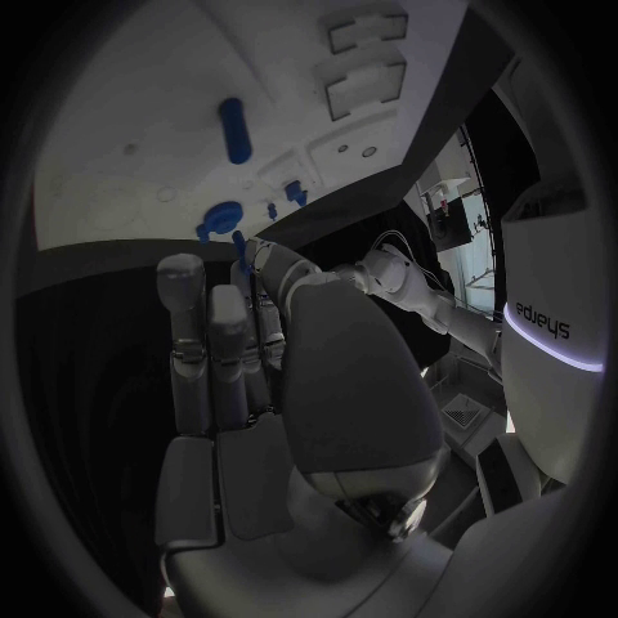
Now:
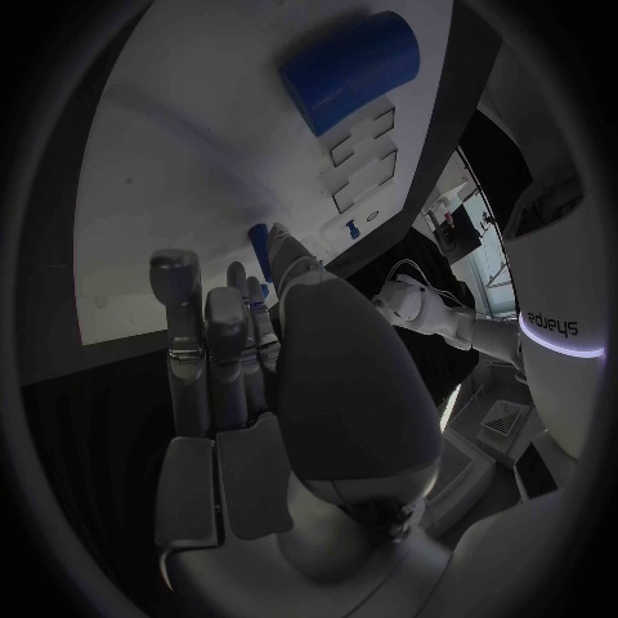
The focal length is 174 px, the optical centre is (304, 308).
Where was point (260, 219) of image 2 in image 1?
[237, 94]
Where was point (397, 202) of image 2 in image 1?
[397, 150]
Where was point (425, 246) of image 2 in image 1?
[416, 225]
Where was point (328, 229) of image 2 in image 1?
[318, 148]
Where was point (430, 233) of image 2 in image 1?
[423, 215]
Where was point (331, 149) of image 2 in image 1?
[330, 30]
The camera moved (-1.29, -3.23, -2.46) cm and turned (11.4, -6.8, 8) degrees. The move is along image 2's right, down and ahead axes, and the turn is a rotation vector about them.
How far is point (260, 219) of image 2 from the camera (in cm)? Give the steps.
In image 1: (237, 94)
Lens distortion: too large to triangulate
Depth ~ 12.4 cm
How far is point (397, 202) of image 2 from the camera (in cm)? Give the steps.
In image 1: (397, 150)
Lens distortion: too large to triangulate
Depth ~ 25.7 cm
